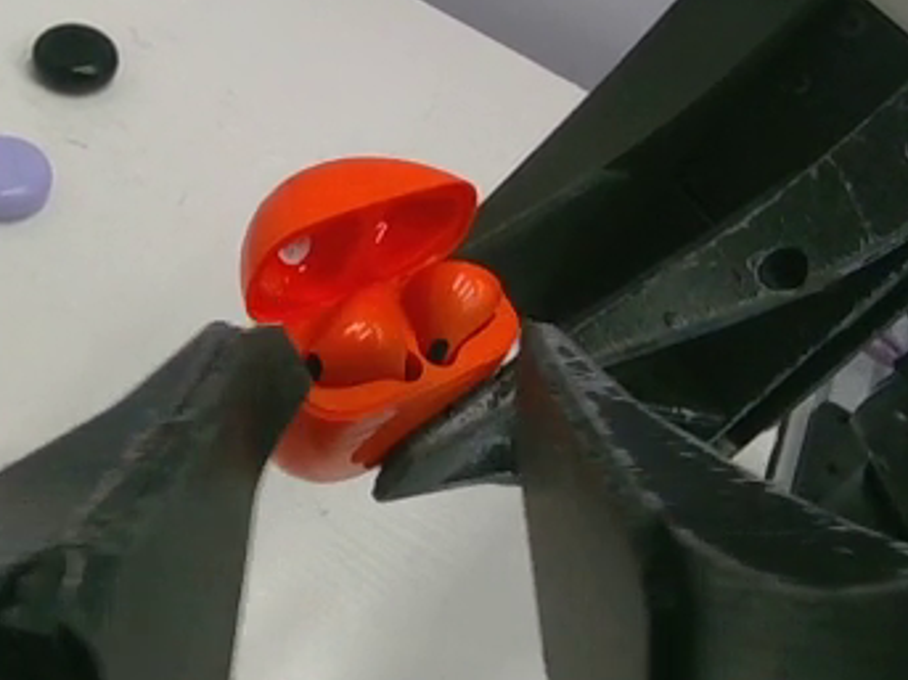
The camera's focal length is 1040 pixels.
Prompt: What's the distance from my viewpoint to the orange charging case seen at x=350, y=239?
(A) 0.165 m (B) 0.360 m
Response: A

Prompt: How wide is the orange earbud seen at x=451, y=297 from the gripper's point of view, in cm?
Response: 1.6 cm

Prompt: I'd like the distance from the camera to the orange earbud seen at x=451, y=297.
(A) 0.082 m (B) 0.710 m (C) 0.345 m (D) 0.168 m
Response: D

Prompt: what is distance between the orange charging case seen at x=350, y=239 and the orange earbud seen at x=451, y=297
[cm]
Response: 1.9 cm

